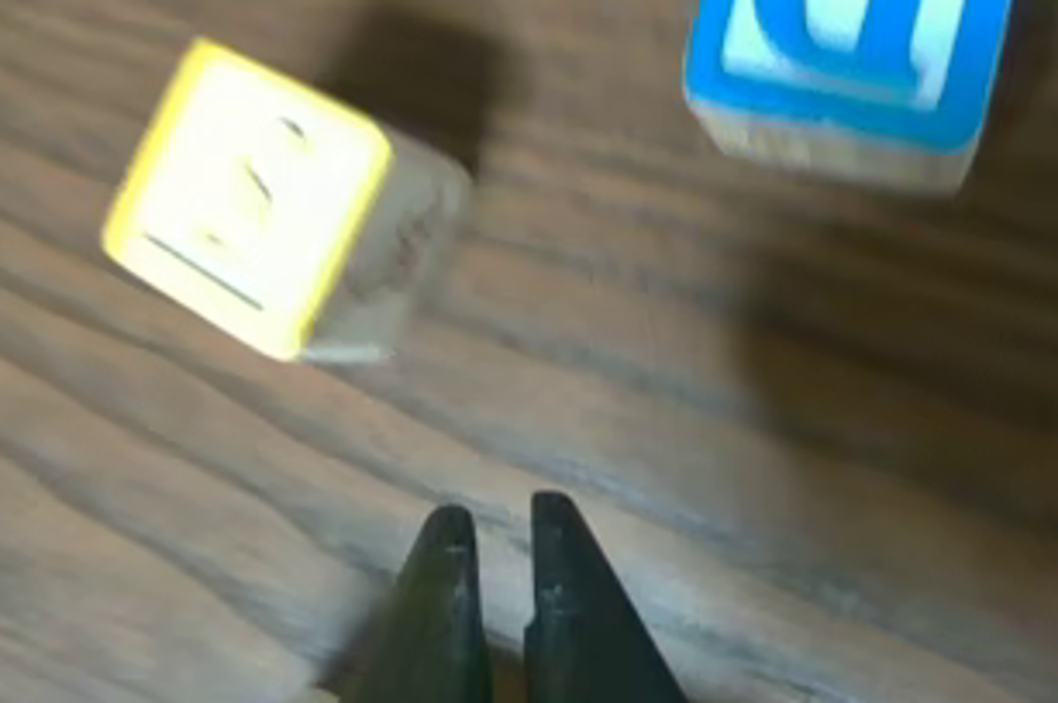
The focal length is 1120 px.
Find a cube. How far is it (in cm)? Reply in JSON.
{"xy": [284, 211], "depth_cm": 13.3}
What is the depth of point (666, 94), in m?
0.150
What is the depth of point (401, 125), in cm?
16.3
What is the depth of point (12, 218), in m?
0.185
